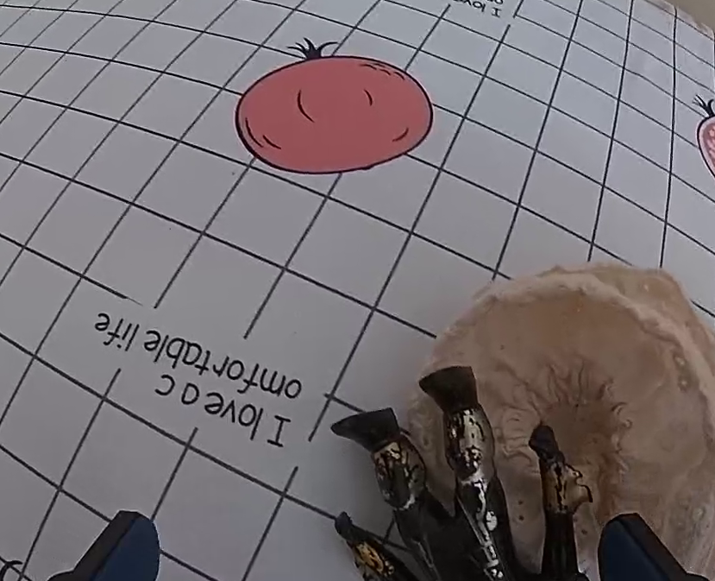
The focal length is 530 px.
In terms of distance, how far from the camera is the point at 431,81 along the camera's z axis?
19.8 centimetres

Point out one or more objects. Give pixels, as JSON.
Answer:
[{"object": "cream lace scrunchie", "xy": [628, 413]}]

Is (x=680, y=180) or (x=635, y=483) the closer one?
(x=635, y=483)

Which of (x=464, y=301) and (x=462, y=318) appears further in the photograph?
(x=464, y=301)

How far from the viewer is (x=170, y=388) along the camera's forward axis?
140mm

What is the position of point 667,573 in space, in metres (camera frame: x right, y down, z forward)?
(0.055, 0.048, 0.071)

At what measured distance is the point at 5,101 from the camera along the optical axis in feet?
0.608

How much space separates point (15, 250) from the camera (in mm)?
155

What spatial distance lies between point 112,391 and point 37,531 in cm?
4.7

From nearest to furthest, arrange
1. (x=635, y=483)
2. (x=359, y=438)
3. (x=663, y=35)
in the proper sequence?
(x=635, y=483)
(x=359, y=438)
(x=663, y=35)

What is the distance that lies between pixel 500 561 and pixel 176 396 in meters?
0.095

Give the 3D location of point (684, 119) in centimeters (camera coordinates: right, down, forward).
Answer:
(15.4, -8.8, 21.1)

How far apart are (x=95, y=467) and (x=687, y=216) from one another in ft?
0.751

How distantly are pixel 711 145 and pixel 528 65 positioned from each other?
0.317ft

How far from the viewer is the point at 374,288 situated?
15.7 centimetres

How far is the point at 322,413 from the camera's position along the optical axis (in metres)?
0.140

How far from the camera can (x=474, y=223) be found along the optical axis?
0.560 feet

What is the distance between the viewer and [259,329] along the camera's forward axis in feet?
0.489
